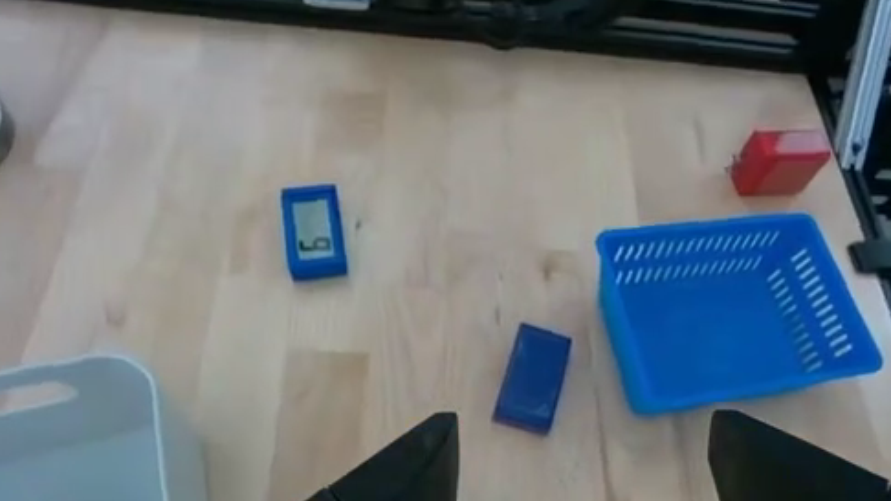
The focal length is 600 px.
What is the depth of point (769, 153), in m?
0.431
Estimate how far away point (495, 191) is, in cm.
43.1
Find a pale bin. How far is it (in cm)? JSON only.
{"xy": [46, 450], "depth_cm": 30.2}
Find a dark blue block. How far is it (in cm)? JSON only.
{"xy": [532, 377], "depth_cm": 35.3}
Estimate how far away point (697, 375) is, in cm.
38.6
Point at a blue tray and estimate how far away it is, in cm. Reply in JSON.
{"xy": [734, 318], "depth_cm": 40.9}
